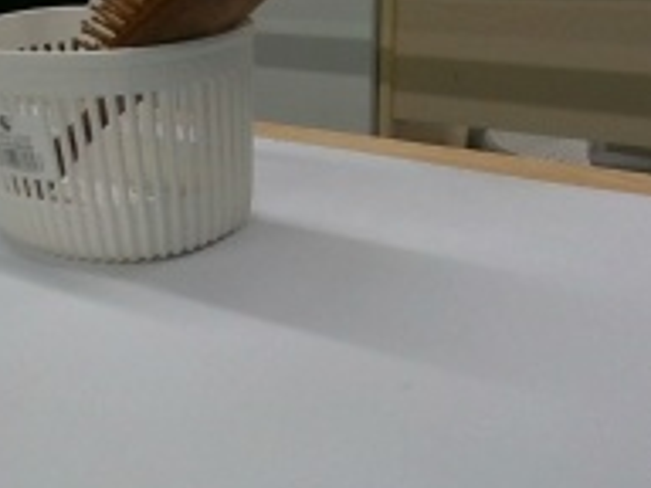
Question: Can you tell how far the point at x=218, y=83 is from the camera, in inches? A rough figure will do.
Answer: ~13 inches

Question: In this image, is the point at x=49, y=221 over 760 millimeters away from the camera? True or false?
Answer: false

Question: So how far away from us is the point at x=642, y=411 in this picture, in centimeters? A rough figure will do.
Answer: ~25 centimeters

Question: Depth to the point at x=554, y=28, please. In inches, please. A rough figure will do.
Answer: ~55 inches

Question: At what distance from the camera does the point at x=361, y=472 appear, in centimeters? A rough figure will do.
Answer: ~22 centimeters

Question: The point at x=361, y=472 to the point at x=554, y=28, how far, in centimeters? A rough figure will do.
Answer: ~133 centimeters

